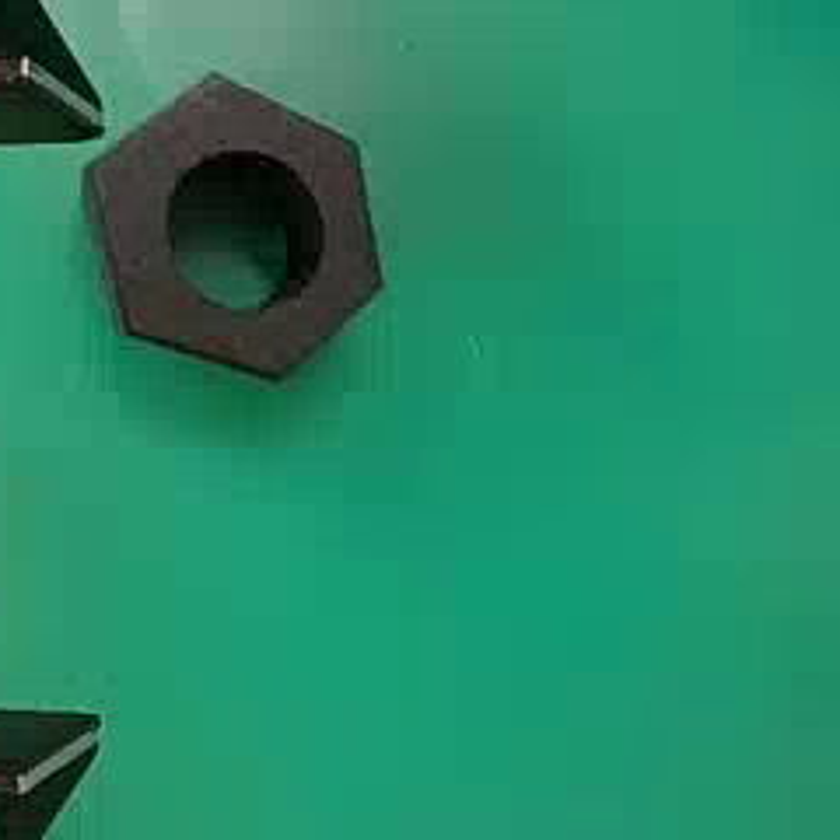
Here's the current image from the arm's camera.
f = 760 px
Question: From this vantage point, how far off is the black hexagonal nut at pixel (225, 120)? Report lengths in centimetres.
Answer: 24.0 centimetres from the camera.

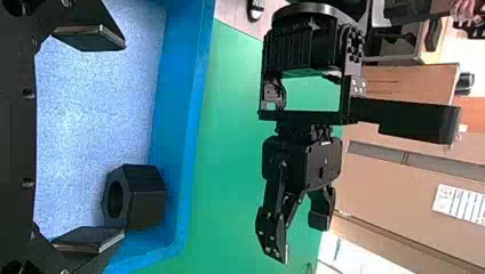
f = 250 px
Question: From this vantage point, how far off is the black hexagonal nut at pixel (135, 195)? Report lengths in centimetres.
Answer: 30.1 centimetres from the camera.

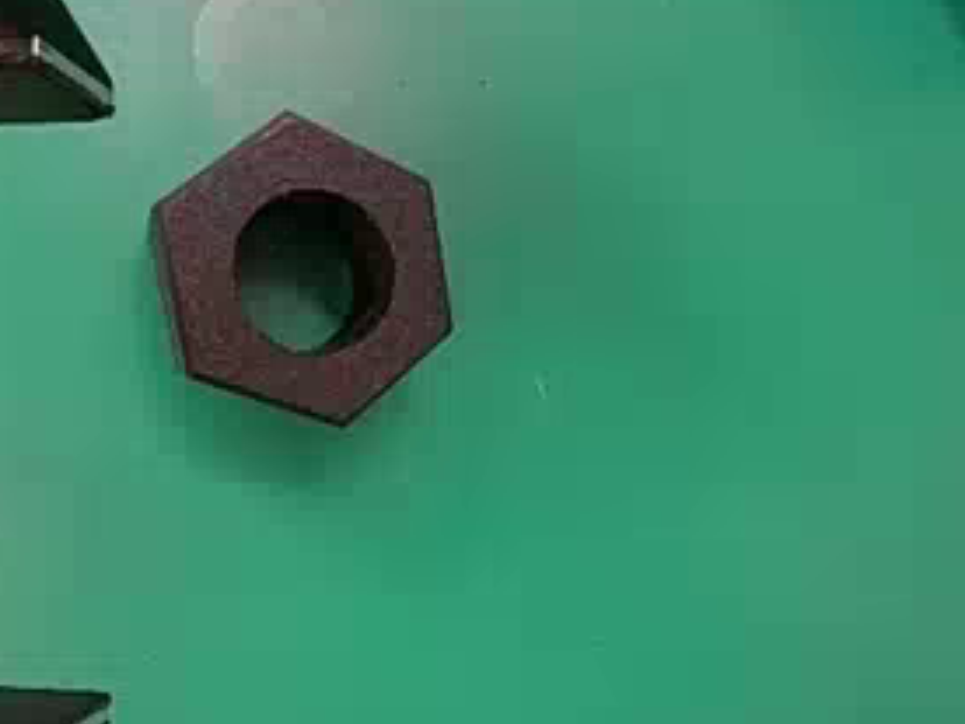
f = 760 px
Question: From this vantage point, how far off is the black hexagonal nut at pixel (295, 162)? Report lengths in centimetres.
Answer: 23.4 centimetres from the camera.

